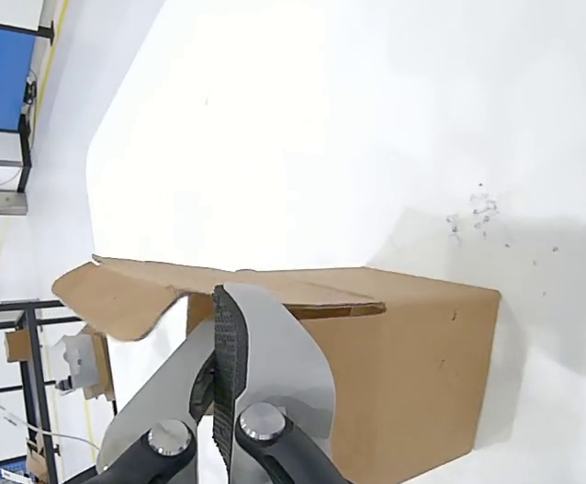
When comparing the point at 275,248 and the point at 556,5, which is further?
the point at 275,248

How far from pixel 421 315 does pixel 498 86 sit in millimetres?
110

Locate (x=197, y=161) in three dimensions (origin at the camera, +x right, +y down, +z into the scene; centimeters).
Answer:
(-9.4, -7.6, 42.2)

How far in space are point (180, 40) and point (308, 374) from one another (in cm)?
42.7

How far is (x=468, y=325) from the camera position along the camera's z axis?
0.196m

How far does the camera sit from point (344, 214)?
0.923 feet

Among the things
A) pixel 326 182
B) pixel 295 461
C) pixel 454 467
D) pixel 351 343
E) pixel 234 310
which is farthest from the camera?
pixel 326 182

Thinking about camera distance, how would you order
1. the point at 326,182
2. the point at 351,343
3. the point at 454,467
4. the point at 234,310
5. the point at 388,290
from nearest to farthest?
1. the point at 234,310
2. the point at 351,343
3. the point at 388,290
4. the point at 454,467
5. the point at 326,182

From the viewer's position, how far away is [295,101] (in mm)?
316

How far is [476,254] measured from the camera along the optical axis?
21.8 centimetres

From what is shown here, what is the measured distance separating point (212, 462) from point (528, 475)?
30.8 centimetres

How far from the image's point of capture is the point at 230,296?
112 mm

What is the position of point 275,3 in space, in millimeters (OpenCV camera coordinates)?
(-16, -167, 332)

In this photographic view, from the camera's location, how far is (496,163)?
0.212 metres

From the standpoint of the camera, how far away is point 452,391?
0.194 metres

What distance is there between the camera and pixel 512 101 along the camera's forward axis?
207 mm

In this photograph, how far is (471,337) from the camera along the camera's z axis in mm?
198

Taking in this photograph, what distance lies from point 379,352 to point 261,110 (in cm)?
24.0

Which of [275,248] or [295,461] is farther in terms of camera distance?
[275,248]

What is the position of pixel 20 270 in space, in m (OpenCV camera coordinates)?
(-2.689, 0.248, 4.032)

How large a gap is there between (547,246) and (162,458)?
180 millimetres

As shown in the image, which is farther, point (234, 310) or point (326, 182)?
point (326, 182)

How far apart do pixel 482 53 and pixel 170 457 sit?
0.217 m
